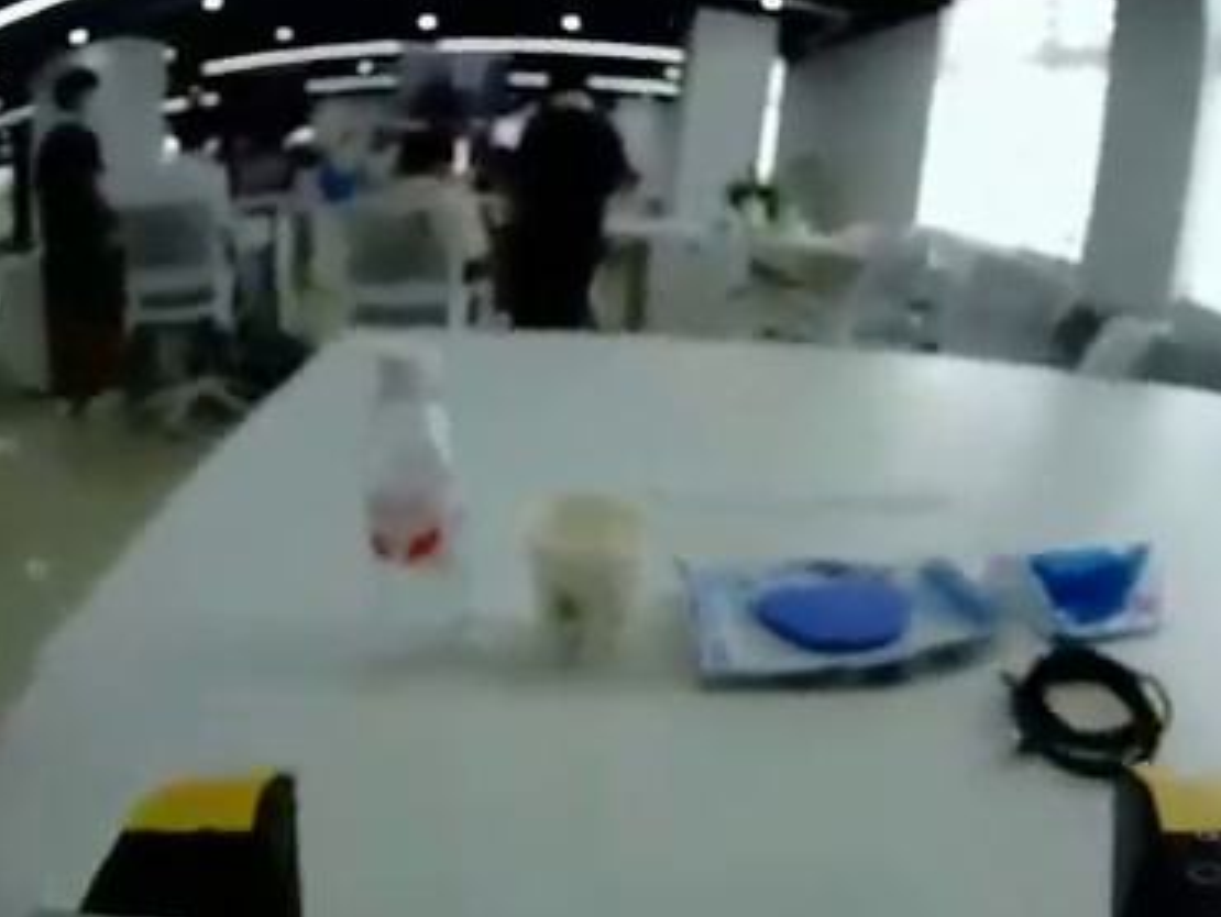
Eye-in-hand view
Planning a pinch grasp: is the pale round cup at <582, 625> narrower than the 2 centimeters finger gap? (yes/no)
No.
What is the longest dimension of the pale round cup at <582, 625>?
9.4 centimeters.
